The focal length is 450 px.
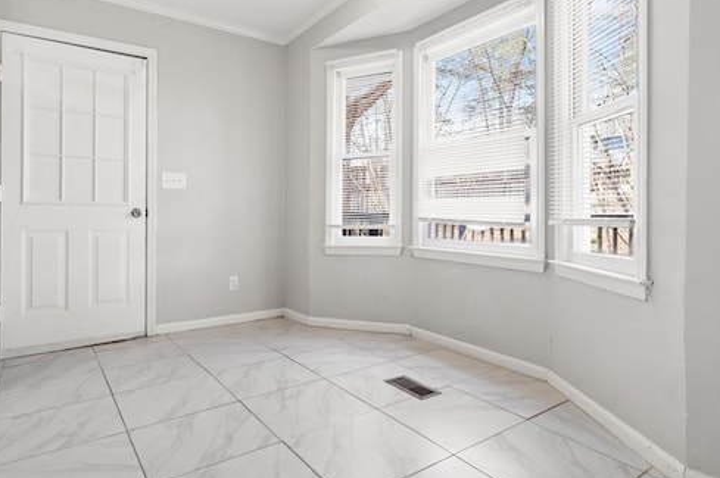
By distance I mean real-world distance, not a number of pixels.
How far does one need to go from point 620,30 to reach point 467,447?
198cm

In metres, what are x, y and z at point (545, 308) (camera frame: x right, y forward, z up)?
(1.07, 2.55, -0.40)

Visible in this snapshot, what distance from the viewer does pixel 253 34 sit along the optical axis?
404 centimetres

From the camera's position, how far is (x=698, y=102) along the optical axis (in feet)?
4.87

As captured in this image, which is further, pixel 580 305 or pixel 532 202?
pixel 532 202

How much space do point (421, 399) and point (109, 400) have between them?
5.26ft

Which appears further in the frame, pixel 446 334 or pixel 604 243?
pixel 446 334

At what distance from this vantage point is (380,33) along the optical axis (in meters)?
3.52

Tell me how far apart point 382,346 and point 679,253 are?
2.11 m

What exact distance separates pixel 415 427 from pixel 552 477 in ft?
2.02

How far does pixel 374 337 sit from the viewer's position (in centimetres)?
353

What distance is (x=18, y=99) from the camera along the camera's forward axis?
3157 mm

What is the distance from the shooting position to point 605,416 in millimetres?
1981

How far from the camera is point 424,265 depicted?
3408mm

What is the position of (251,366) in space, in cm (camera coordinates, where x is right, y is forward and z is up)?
(-68, 289, -80)

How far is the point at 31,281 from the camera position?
3.24m

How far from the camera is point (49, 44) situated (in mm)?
3254

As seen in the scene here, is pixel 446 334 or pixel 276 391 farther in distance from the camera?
pixel 446 334

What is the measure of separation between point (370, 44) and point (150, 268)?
250 cm

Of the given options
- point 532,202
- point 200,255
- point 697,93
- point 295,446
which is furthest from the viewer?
point 200,255

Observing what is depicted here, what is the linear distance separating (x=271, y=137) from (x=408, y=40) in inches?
60.3

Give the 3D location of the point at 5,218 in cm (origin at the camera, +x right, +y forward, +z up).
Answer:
(-236, 314, 14)

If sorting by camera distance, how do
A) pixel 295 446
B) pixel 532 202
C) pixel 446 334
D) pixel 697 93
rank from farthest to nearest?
pixel 446 334
pixel 532 202
pixel 295 446
pixel 697 93
